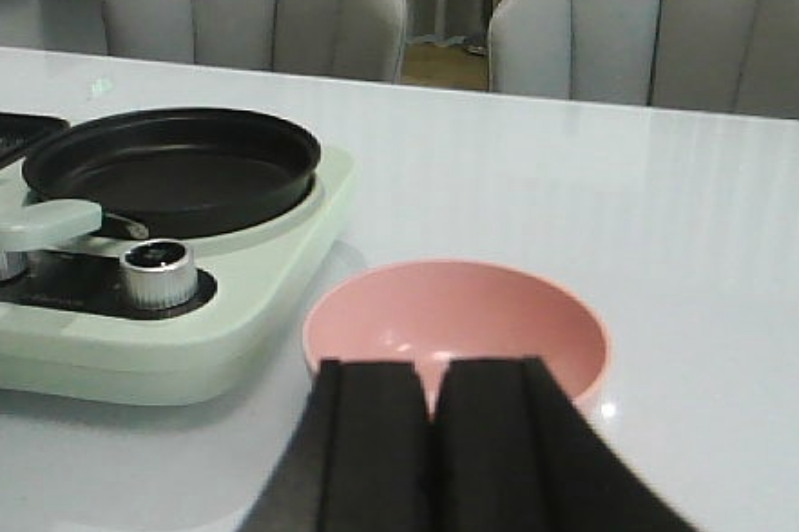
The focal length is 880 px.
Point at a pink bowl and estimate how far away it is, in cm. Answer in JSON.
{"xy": [457, 324], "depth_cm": 43.6}
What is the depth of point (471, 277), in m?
0.44
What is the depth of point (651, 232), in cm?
61.4
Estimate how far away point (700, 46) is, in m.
1.28
